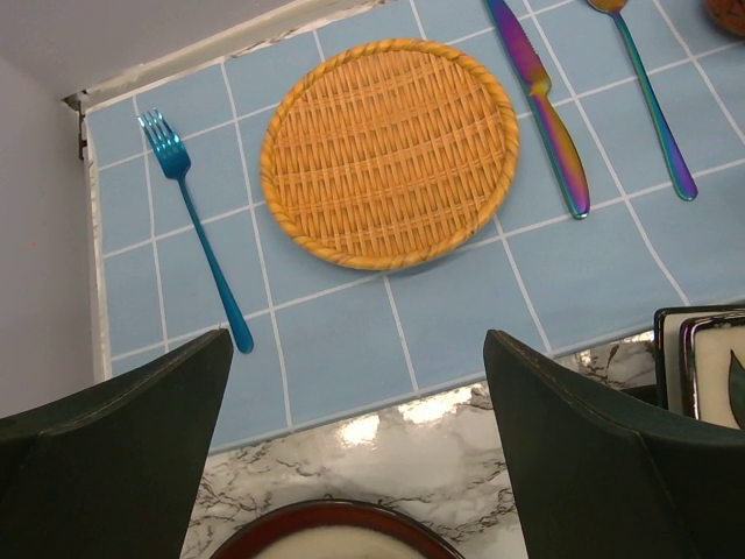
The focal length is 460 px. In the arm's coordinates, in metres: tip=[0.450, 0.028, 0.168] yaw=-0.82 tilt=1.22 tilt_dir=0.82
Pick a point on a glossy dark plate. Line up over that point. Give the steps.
Glossy dark plate: at (324, 512)
Going straight down, the gripper lands at: (411, 392)
Gap right in the image: about -0.050 m
Gap up in the image: about -0.067 m
Image right, in the arm's axes = (cos(yaw), sin(yaw)) = (cos(-0.82), sin(-0.82)) = (0.682, -0.731)
Image up, in the arm's axes = (-sin(yaw), cos(yaw)) = (0.731, 0.682)
Move = gap right * image right + gap up * image up = -0.050 * (0.682, -0.731) + (-0.067) * (0.731, 0.682) = (-0.083, -0.009) m
Target = tip + move = (0.450, 0.028) + (-0.083, -0.009) = (0.367, 0.019) m
Length of the move = sqrt((-0.083)^2 + (-0.009)^2) = 0.083 m
Lined up before the move (within 0.02 m)? 0.083 >= 0.02, so no
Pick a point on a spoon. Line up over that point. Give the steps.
Spoon: at (681, 177)
Going straight down, the gripper lands at: (411, 392)
Gap right in the image: about 0.179 m
Gap up in the image: about 0.129 m
Image right, in the arm's axes = (cos(yaw), sin(yaw)) = (cos(-0.82), sin(-0.82)) = (0.682, -0.731)
Image up, in the arm's axes = (-sin(yaw), cos(yaw)) = (0.731, 0.682)
Move = gap right * image right + gap up * image up = 0.179 * (0.682, -0.731) + 0.129 * (0.731, 0.682) = (0.216, -0.043) m
Target = tip + move = (0.450, 0.028) + (0.216, -0.043) = (0.666, -0.015) m
Length of the move = sqrt(0.216^2 + (-0.043)^2) = 0.220 m
Lined up before the move (within 0.02 m)? 0.220 >= 0.02, so no
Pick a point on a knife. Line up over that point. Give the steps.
Knife: at (529, 66)
Going straight down, the gripper lands at: (411, 392)
Gap right in the image: about 0.095 m
Gap up in the image: about 0.226 m
Image right, in the arm's axes = (cos(yaw), sin(yaw)) = (cos(-0.82), sin(-0.82)) = (0.682, -0.731)
Image up, in the arm's axes = (-sin(yaw), cos(yaw)) = (0.731, 0.682)
Move = gap right * image right + gap up * image up = 0.095 * (0.682, -0.731) + 0.226 * (0.731, 0.682) = (0.230, 0.085) m
Target = tip + move = (0.450, 0.028) + (0.230, 0.085) = (0.680, 0.113) m
Length of the move = sqrt(0.230^2 + 0.085^2) = 0.245 m
Lined up before the move (within 0.02 m)? 0.245 >= 0.02, so no
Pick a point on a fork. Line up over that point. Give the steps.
Fork: at (169, 148)
Going straight down, the gripper lands at: (411, 392)
Gap right in the image: about -0.183 m
Gap up in the image: about 0.191 m
Image right, in the arm's axes = (cos(yaw), sin(yaw)) = (cos(-0.82), sin(-0.82)) = (0.682, -0.731)
Image up, in the arm's axes = (-sin(yaw), cos(yaw)) = (0.731, 0.682)
Move = gap right * image right + gap up * image up = -0.183 * (0.682, -0.731) + 0.191 * (0.731, 0.682) = (0.015, 0.264) m
Target = tip + move = (0.450, 0.028) + (0.015, 0.264) = (0.465, 0.292) m
Length of the move = sqrt(0.015^2 + 0.264^2) = 0.264 m
Lined up before the move (within 0.02 m)? 0.264 >= 0.02, so no
